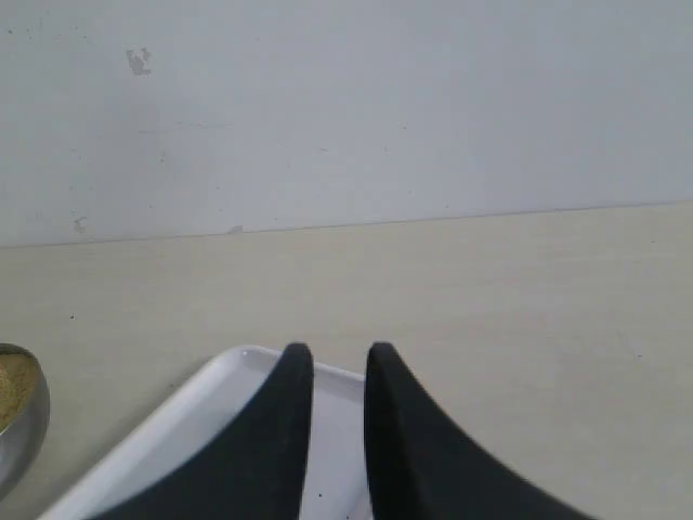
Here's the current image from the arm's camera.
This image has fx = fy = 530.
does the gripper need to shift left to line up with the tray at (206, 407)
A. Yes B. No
A
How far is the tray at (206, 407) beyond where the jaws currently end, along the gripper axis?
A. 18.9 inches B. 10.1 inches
B
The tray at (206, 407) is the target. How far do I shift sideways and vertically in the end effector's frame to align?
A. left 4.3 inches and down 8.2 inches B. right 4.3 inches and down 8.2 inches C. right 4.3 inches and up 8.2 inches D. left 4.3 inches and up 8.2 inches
A
